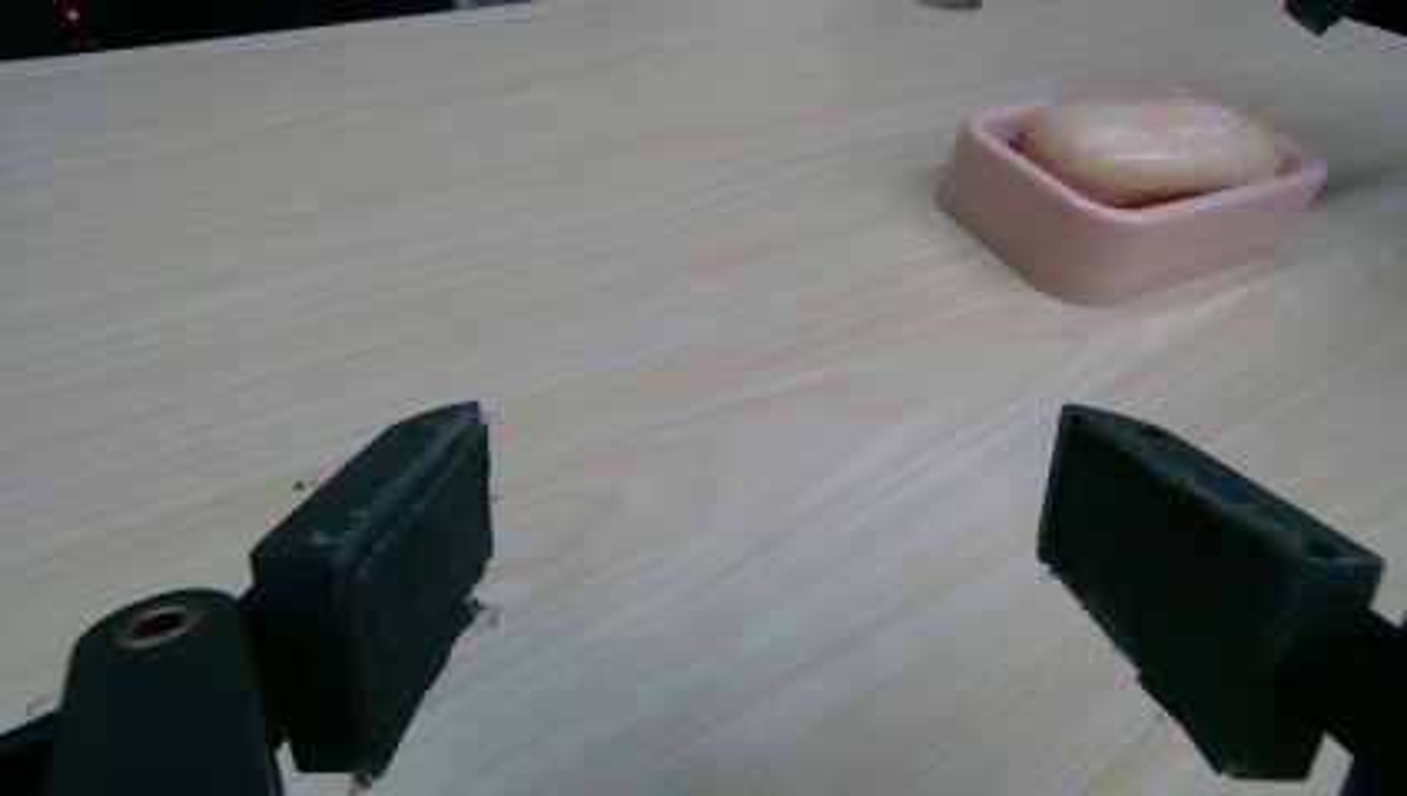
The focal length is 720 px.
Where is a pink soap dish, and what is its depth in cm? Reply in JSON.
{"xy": [1096, 253], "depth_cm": 23.9}
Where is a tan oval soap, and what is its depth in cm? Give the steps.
Location: (1139, 147)
Edges: (1020, 147), (1279, 147)
Apparent span = 1279 - 1020 = 259 px
Real span ≈ 9.1 cm
Depth = focal length × real span / apparent span = 720 × 9.1 / 259 = 25.3 cm
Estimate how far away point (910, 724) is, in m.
0.15
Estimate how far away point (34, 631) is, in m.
0.15
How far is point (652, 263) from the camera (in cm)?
25.3
